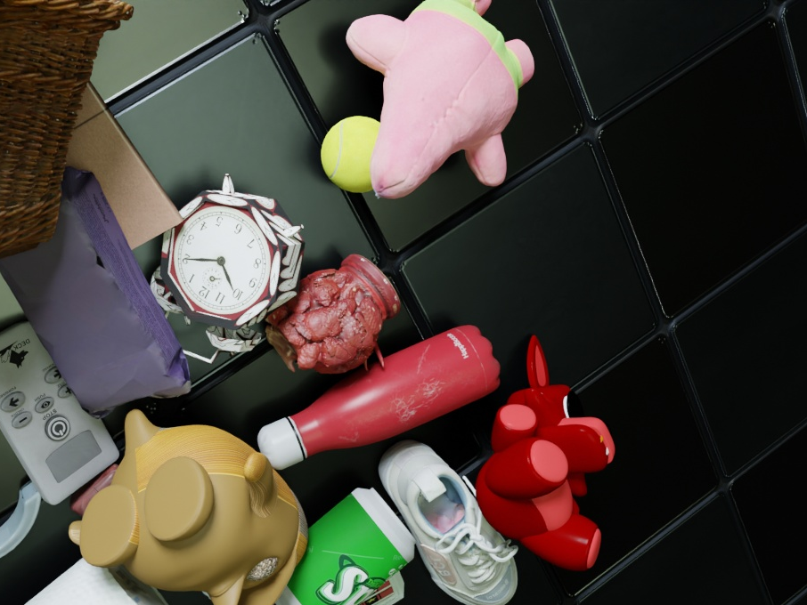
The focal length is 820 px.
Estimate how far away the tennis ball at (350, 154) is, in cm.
71.4
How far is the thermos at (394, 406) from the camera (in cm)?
78.1
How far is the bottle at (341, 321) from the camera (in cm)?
74.1
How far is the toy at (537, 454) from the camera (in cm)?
81.6
